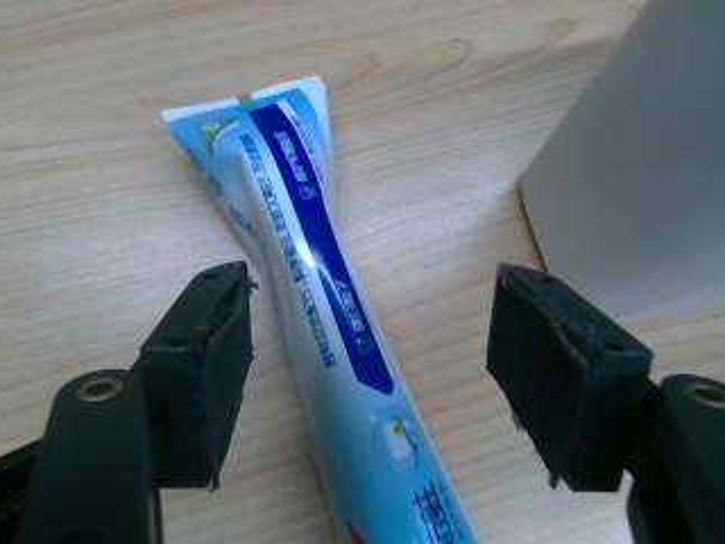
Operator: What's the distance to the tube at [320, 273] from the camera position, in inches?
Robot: 5.3 in
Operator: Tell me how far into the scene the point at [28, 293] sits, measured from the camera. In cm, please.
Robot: 16.1 cm
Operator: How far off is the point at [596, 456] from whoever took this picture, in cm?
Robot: 7.6 cm
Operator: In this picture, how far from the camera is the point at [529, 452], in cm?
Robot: 16.5 cm
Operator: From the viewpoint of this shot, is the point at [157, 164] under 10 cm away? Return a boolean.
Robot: false
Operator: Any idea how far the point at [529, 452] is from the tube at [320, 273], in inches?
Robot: 3.7 in
